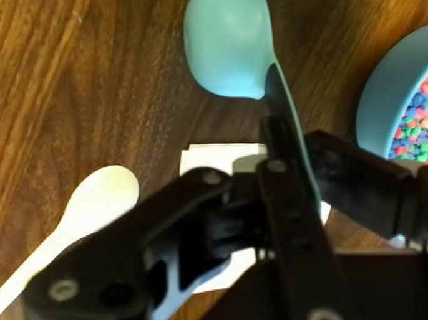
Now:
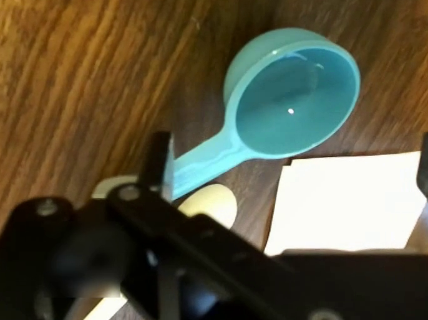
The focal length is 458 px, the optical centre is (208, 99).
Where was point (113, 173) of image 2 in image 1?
[14, 151]
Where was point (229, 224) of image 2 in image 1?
[133, 204]
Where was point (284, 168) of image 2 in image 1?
[183, 152]
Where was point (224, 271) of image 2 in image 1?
on the gripper
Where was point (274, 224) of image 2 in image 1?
hidden
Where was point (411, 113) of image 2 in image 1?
[307, 104]
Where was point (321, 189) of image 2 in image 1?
hidden
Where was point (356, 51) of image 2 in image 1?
hidden
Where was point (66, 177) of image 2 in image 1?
out of view
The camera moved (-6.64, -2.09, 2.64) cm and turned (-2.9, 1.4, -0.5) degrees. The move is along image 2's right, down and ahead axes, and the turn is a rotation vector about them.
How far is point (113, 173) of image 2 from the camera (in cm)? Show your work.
Same point in image 1: (14, 151)
Lens distortion: small
With the camera's turn undone = (14, 151) rotated by (2.9, -1.4, 0.5) degrees = (1, 126)
Parallax in x = 1 − 113 = -112 px
Pixels from centre = 1 − 208 = -207 px
Depth = (focal length × move right − pixels from centre × move ahead) ÷ parallax = (458 × (-6.64) − (-207) × 2.64) ÷ (-112) = (-3041.12 − (-546.48)) ÷ (-112) = -2494.64 ÷ (-112) = 22.3 cm
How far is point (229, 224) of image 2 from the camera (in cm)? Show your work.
Same point in image 1: (133, 204)
Lens distortion: small
With the camera's turn undone = (133, 204) rotated by (2.9, -1.4, 0.5) degrees = (121, 180)
Parallax in x = 121 − 229 = -108 px
Pixels from centre = 121 − 208 = -87 px
Depth = (focal length × move right − pixels from centre × move ahead) ÷ parallax = (458 × (-6.64) − (-87) × 2.64) ÷ (-108) = (-3041.12 − (-229.68)) ÷ (-108) = -2811.44 ÷ (-108) = 26.0 cm
